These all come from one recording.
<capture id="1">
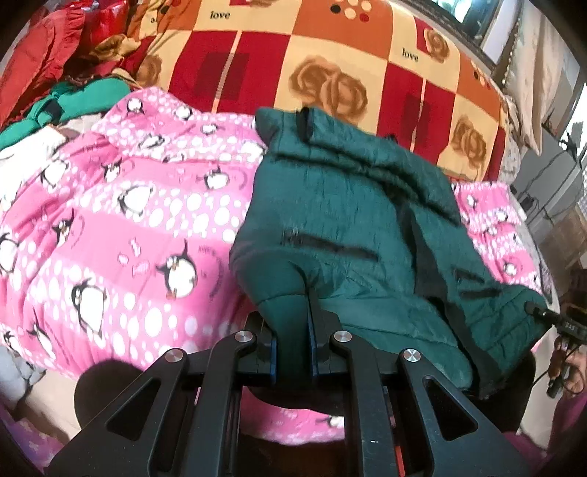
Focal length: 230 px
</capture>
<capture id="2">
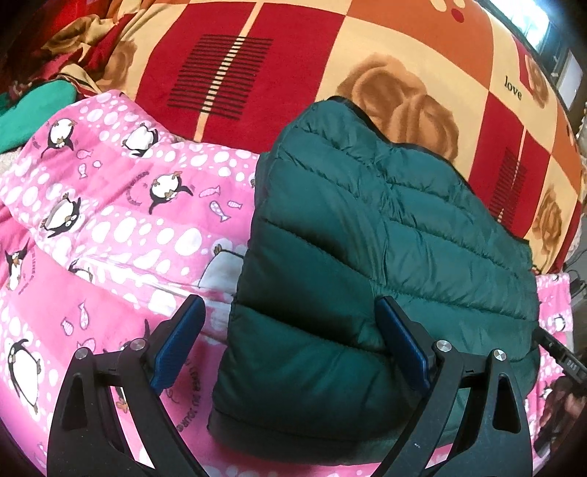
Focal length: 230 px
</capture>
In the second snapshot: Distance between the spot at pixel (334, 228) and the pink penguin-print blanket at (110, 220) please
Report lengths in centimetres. About 18.1 centimetres
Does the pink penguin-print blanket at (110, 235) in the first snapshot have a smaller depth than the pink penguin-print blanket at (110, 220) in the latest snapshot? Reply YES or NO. NO
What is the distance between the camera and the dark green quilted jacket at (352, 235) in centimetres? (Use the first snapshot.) About 25.8 centimetres
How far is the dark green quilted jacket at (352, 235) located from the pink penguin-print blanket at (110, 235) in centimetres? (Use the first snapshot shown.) About 28.1 centimetres
